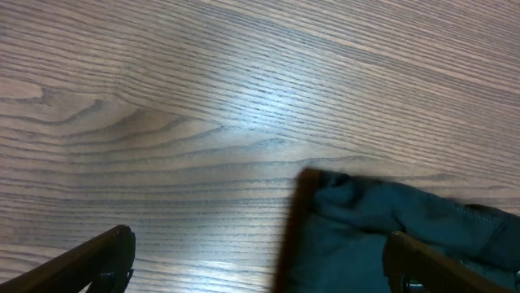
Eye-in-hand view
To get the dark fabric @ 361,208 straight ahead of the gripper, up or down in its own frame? down
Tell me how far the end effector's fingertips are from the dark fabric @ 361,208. 18.0 cm
